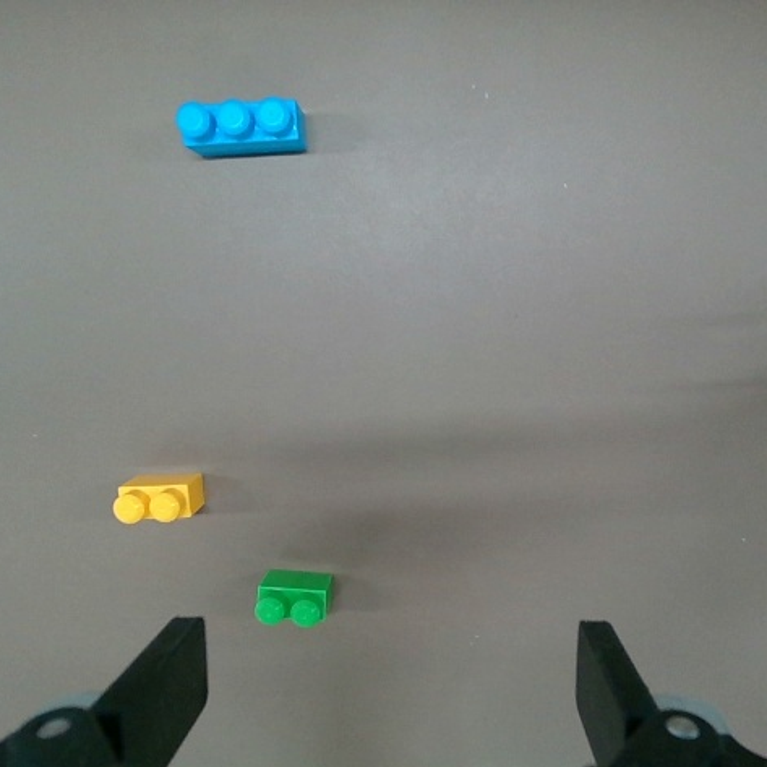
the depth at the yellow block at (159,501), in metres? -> I'd say 0.546 metres.
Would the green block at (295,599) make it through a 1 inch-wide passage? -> No
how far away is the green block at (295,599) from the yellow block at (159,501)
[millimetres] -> My estimate is 148 millimetres.
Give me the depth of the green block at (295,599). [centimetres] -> It's 57.0 centimetres away.
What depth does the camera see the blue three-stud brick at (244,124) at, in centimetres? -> The blue three-stud brick at (244,124) sits about 50.0 centimetres away.
